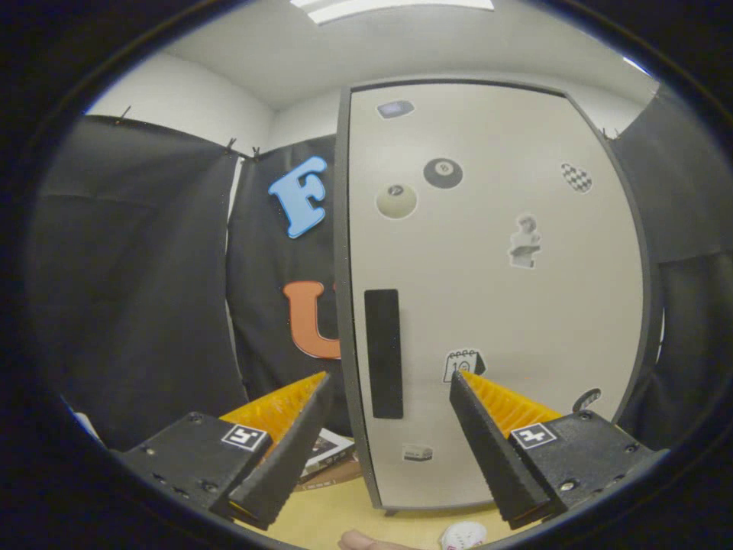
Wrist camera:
[INFO] the point at (247, 435) z distance from camera: 0.066 m
[INFO] 3D dist the point at (295, 173) to the point at (230, 221): 0.428 m
[INFO] the point at (259, 333) distance from the point at (255, 241): 0.473 m
[INFO] depth at the point at (295, 173): 1.021 m
[INFO] Distance (the point at (247, 435), the point at (209, 286)): 1.080 m
[INFO] the point at (209, 286) z-depth: 0.927 m
[INFO] viewer distance to the point at (272, 324): 0.969 m
[INFO] depth at the point at (230, 221): 1.083 m
